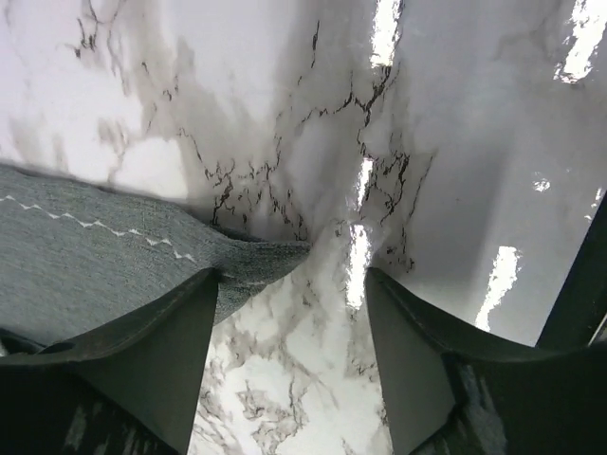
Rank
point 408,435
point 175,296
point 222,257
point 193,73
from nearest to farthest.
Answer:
point 408,435 → point 175,296 → point 193,73 → point 222,257

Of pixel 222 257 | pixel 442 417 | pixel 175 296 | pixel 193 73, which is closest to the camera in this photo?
pixel 442 417

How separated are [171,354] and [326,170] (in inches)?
3.17

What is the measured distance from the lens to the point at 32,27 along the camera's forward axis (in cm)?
15.7

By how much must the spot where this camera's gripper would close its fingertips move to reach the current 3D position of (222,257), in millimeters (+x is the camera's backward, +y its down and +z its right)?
(-11, -8, -30)

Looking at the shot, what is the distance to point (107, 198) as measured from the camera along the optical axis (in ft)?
0.60

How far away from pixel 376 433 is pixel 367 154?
14.9cm

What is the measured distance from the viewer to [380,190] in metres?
0.13

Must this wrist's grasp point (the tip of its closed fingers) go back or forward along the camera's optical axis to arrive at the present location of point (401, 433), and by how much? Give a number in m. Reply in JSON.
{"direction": "back", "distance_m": 0.049}

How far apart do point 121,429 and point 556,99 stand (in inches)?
5.33

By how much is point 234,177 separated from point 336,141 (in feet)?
0.15

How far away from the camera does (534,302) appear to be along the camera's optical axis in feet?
0.43

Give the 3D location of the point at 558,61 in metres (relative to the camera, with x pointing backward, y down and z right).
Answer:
(-0.100, -0.046, 0.068)

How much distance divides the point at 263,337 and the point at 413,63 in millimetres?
144

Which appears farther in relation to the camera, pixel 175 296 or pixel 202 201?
pixel 202 201

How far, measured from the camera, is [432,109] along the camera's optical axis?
116mm

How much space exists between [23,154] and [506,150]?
0.23 meters

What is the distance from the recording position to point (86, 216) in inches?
7.63

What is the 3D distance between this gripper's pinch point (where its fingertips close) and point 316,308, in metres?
0.03

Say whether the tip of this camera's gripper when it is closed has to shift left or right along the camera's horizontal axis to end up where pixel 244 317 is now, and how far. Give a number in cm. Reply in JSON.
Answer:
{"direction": "left", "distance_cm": 2.6}

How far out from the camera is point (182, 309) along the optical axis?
108 millimetres

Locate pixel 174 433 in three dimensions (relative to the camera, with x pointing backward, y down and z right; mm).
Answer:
(-102, 57, -36)

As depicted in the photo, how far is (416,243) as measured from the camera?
0.453 feet

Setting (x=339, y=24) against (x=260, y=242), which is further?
(x=260, y=242)

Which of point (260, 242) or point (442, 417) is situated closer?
point (442, 417)

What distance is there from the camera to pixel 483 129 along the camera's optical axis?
113 mm

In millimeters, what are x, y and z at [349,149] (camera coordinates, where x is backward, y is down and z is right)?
(-131, -28, 15)
